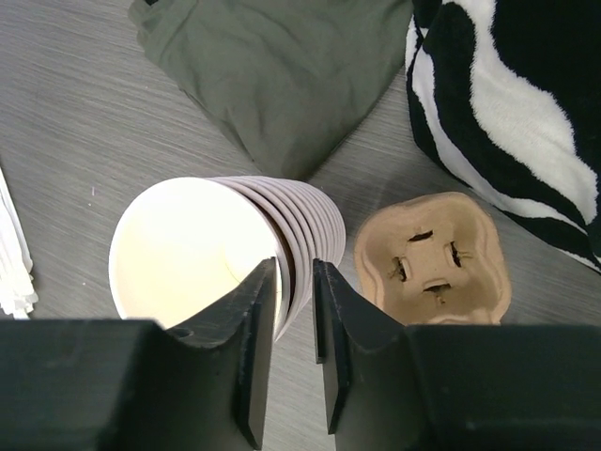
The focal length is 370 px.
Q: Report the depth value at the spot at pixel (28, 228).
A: Somewhere near 48.9 cm.
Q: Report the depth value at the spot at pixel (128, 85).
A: Somewhere near 44.2 cm.
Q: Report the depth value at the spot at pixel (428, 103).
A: Somewhere near 30.4 cm.
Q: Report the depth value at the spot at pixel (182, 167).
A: Somewhere near 42.6 cm.
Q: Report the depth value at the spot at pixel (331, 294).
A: Somewhere near 10.4 cm.
